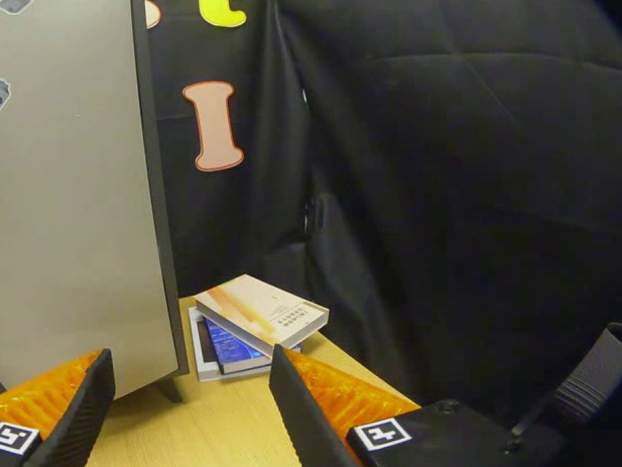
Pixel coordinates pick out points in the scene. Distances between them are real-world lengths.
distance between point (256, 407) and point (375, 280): 22.4 inches
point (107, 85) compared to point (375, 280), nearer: Point (107, 85)
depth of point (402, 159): 31.0 inches
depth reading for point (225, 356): 21.3 inches
